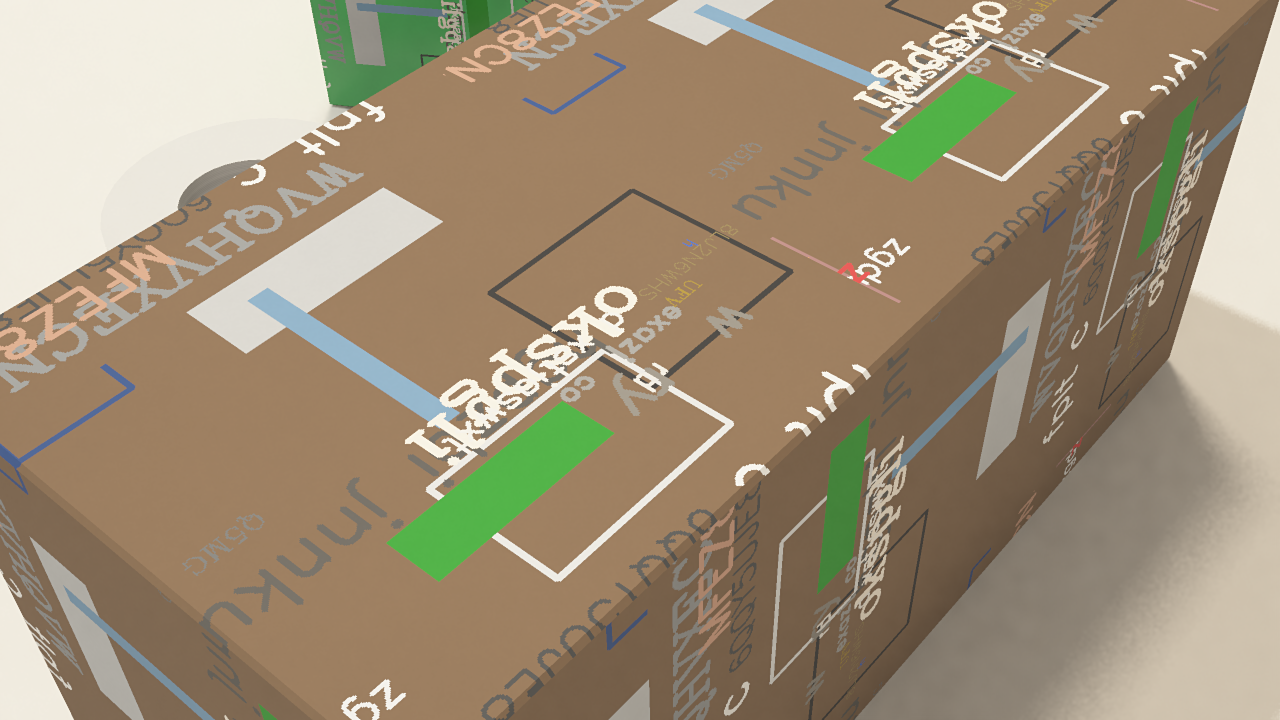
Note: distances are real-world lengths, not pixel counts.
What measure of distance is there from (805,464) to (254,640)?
0.246ft

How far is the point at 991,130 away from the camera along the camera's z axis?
0.814ft

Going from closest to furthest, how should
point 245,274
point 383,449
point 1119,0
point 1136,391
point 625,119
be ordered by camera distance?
point 383,449, point 245,274, point 625,119, point 1119,0, point 1136,391

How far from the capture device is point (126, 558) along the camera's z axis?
0.614ft

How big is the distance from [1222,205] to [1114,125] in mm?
157

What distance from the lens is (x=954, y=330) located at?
226mm

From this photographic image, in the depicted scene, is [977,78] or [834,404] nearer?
[834,404]

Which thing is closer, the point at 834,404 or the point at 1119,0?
the point at 834,404

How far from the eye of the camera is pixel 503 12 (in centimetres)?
39.6

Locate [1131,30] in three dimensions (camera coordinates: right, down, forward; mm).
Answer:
(87, -59, 269)

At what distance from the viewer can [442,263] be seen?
8.90 inches

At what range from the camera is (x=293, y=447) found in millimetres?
199

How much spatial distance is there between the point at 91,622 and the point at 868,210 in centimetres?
13.0

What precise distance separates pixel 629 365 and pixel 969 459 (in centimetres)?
8.0

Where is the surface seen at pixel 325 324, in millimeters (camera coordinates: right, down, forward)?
(-45, -5, 217)

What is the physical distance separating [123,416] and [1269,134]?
323 millimetres

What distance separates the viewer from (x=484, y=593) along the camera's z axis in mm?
181

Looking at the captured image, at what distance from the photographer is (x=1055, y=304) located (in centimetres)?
26.0

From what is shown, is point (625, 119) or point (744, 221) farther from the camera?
point (625, 119)

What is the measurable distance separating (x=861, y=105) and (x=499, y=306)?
7.6 cm

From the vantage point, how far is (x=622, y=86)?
0.26 metres

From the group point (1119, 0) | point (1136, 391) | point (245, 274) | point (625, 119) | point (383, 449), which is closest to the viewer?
point (383, 449)

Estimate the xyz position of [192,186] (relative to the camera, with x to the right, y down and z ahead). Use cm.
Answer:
(-11.0, -4.3, 37.2)
